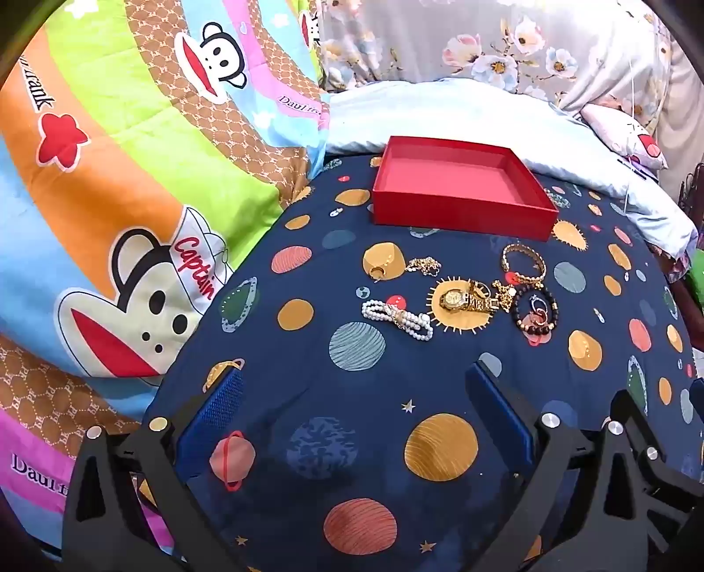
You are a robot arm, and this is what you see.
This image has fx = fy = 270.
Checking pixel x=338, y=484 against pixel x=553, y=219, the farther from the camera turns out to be pixel x=553, y=219.
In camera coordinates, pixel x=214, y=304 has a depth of 27 cm.
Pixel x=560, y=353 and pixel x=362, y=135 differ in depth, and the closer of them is pixel x=560, y=353.
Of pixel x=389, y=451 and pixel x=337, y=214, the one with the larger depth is pixel x=337, y=214.
